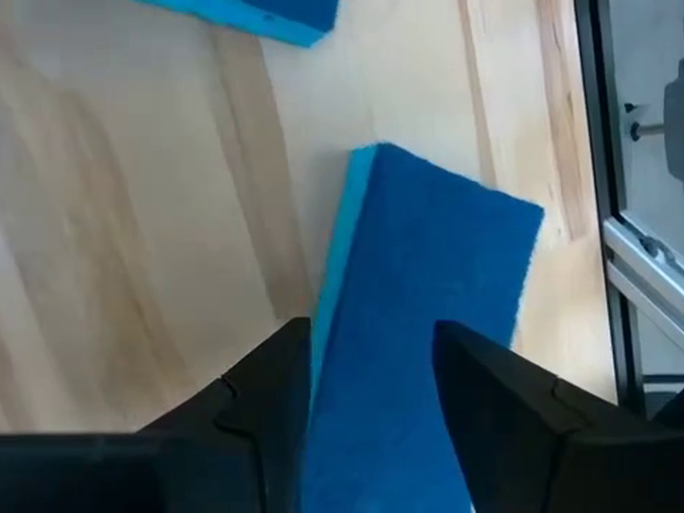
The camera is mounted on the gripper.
point (295, 70) distance from viewpoint: 11.5 centimetres.
deeper object, the sponge at (433, 272) vs the black frame rail at (600, 114): The black frame rail.
camera-to-point (260, 227) distance: 11.5 centimetres.
distance from camera to point (592, 398): 6.7 centimetres.
point (399, 483) depth estimate: 12.7 centimetres.
the sponge at (433, 272) to the black frame rail at (600, 114) straight line: 11.4 centimetres.
point (539, 156) range from camera: 16.6 centimetres.
camera range to point (480, 71): 14.7 centimetres.
